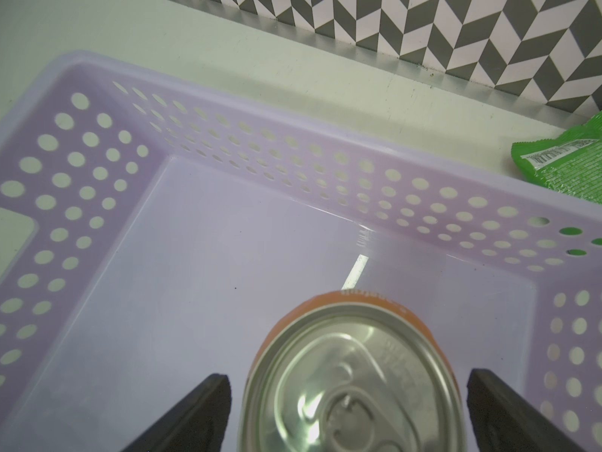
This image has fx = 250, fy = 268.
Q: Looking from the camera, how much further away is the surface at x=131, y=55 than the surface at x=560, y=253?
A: Estimated 17.4 centimetres.
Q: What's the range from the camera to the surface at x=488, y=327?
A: Its depth is about 15.5 centimetres.
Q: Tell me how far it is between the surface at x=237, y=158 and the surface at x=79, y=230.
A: 12.7 centimetres or so.
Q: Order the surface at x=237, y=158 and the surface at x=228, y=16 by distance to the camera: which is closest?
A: That would be the surface at x=237, y=158.
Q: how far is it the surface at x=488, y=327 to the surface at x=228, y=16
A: Roughly 38.0 centimetres in a straight line.
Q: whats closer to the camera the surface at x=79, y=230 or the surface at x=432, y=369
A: The surface at x=432, y=369 is closer to the camera.
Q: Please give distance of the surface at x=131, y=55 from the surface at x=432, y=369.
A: Close to 37.1 centimetres.
